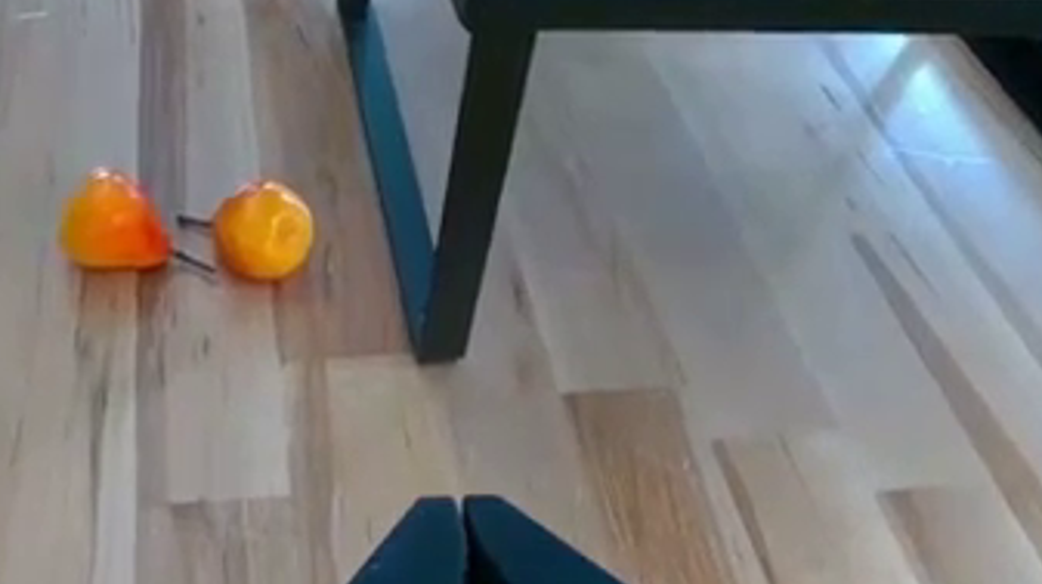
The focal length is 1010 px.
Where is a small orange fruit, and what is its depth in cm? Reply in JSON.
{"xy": [267, 230], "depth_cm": 32.1}
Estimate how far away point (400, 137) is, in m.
0.389
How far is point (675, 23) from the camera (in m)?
0.228
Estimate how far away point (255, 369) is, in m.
0.313
